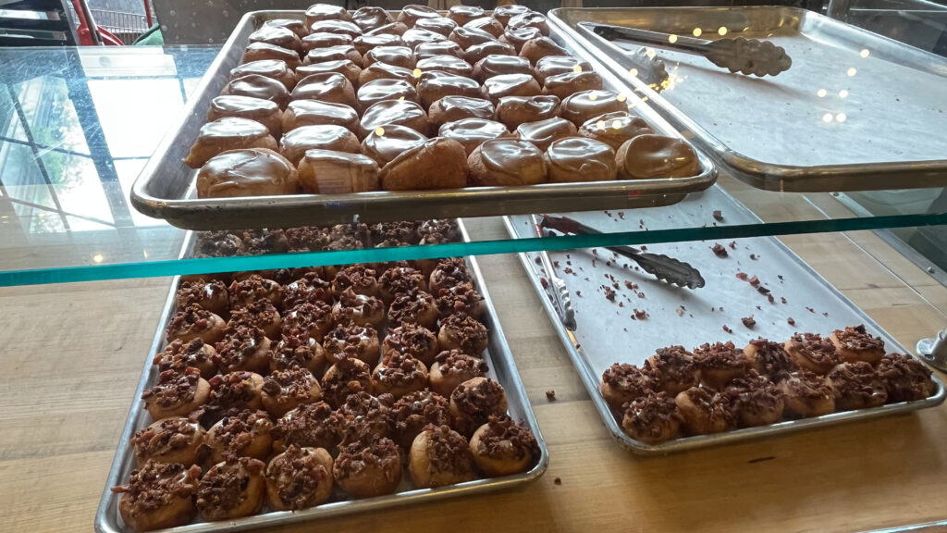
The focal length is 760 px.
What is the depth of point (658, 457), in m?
0.76
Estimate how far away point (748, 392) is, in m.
0.80
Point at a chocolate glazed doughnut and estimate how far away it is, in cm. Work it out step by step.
Location: (246, 175)
Edges: (197, 178), (296, 172)
Size in the image = √((296 − 197)² + (178 − 172)²) = 99 px
Real size ≈ 7.8 cm
Distance from the camera = focal length × real size / size in the image = 760 × 7.8 / 99 = 59.9 cm
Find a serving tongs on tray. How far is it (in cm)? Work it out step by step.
Location: (706, 48)
Edges: (579, 28), (791, 64)
Size in the image = √((791 − 579)² + (64 − 28)²) = 215 px
Real size ≈ 29.6 cm
Distance from the camera = focal length × real size / size in the image = 760 × 29.6 / 215 = 104.6 cm
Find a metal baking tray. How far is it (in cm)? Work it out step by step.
Location: (377, 204)
Edges: (145, 167), (713, 181)
Size in the image = √((713 − 145)² + (181 − 167)²) = 568 px
Real size ≈ 44.9 cm
Distance from the camera = focal length × real size / size in the image = 760 × 44.9 / 568 = 60.1 cm
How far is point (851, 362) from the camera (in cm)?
85.5
